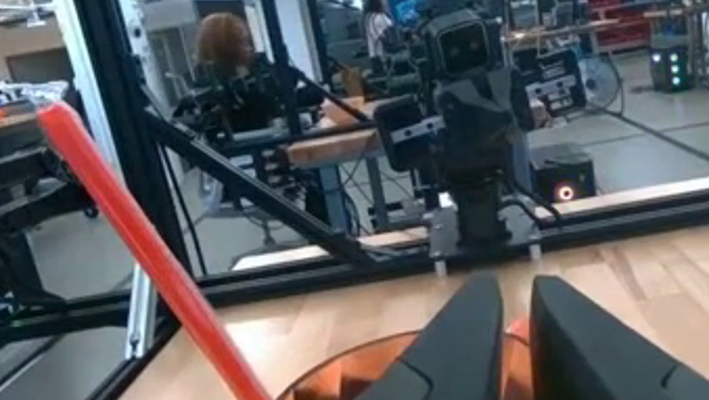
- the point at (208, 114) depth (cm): 216.0
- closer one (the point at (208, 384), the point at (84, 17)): point at (208, 384)
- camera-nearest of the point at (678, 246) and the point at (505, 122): point at (505, 122)
